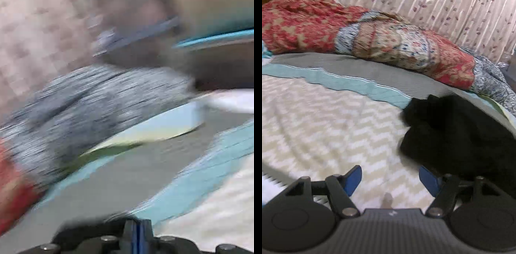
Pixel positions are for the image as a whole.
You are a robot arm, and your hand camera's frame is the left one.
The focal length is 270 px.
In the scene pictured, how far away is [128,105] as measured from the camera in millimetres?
732

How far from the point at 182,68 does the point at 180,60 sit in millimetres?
29

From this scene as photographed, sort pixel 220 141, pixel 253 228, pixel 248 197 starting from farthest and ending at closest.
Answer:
pixel 220 141
pixel 248 197
pixel 253 228

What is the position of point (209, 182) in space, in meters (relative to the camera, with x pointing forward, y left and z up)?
(0.376, -0.118, -0.079)

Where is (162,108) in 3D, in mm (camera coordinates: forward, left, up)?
(701, -89, 49)

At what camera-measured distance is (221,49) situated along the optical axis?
688 mm

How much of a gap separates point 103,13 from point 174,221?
1159 mm

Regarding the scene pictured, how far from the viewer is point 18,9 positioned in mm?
1199

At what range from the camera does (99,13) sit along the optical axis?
4.254 ft

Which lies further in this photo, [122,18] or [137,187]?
[122,18]

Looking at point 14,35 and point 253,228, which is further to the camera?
point 14,35

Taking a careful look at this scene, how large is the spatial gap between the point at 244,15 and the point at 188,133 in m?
0.33

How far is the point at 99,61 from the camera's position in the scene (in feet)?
4.60

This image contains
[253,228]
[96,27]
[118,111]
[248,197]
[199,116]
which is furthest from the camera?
[96,27]

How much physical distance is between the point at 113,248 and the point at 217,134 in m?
0.43

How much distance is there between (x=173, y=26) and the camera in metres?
0.82

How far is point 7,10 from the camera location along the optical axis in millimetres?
1173

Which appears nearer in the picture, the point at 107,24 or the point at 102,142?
the point at 102,142

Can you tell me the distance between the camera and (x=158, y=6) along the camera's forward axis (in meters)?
0.91

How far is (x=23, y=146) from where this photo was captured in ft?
2.24

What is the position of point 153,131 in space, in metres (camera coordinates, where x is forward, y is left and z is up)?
(0.636, -0.061, -0.011)

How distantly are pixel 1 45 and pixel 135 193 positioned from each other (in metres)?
1.08

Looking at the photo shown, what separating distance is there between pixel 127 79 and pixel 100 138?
7.51 inches
